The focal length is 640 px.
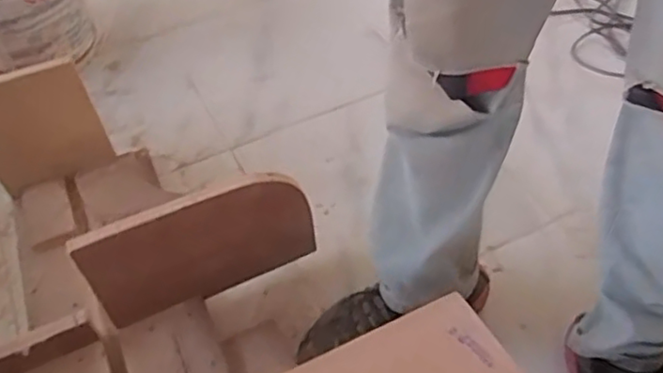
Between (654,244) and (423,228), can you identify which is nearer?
(654,244)

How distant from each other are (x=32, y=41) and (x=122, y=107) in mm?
203

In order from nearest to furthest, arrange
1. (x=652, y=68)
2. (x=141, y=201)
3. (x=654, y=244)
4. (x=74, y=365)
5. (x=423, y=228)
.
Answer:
(x=652, y=68)
(x=654, y=244)
(x=423, y=228)
(x=74, y=365)
(x=141, y=201)

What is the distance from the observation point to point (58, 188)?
107.6 cm

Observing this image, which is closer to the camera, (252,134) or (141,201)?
(141,201)

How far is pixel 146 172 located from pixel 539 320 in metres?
0.683

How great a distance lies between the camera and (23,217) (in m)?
1.046

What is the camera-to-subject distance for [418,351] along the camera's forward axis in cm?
67.4

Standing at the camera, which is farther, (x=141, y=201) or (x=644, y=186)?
(x=141, y=201)

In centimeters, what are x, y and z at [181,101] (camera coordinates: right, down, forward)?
(-29.8, -16.9, 127.3)

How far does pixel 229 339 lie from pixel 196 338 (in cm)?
4.8

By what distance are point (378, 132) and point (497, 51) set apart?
51.8 centimetres

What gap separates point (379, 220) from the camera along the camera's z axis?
82.2 cm

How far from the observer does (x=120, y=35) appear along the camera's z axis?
1.398m

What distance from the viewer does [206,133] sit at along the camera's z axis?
1.203 meters

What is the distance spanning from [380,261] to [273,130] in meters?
0.468

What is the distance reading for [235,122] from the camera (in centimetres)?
120.9

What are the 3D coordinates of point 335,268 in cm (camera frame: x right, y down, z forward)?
(0.7, 12.8, 100.4)

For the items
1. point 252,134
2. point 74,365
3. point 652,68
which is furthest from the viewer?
point 252,134

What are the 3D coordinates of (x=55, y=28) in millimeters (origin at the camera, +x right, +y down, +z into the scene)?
(-532, -305, 1230)

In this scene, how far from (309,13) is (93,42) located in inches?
18.41

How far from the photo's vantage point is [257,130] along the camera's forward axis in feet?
3.926

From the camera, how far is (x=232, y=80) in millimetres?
1285
